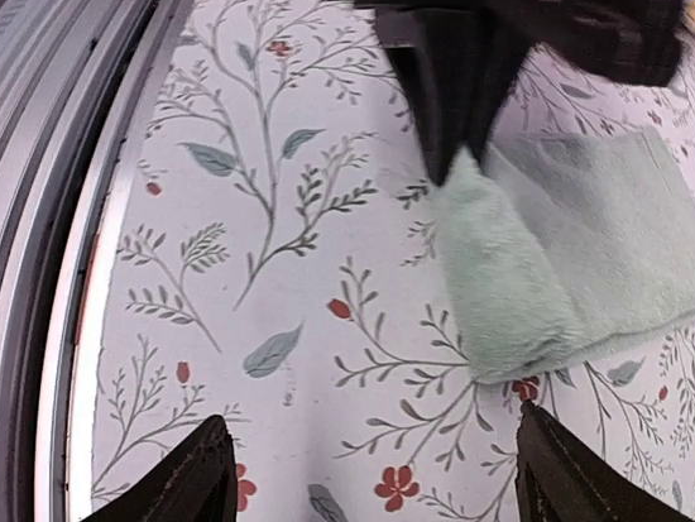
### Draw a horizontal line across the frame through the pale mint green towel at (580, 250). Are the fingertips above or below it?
below

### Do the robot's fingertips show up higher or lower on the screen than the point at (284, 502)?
higher

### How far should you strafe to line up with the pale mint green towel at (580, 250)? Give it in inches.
right 4.3 in

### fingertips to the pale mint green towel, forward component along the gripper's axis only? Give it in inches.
4.5 in

